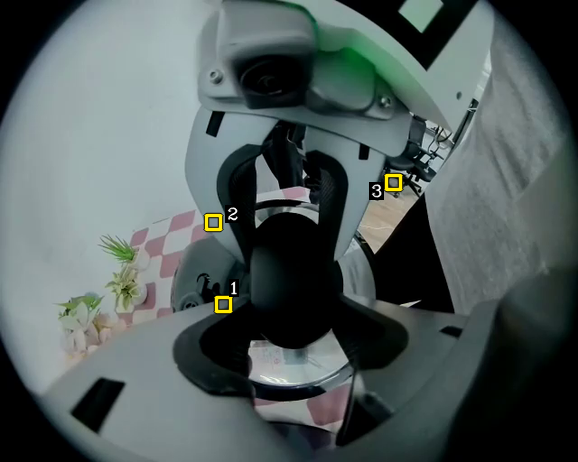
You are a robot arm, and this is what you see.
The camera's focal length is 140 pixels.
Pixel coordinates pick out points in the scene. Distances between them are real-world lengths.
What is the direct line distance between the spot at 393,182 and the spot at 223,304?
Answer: Roughly 2.316 metres
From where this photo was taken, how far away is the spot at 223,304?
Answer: Roughly 0.081 metres
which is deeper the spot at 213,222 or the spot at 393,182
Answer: The spot at 393,182
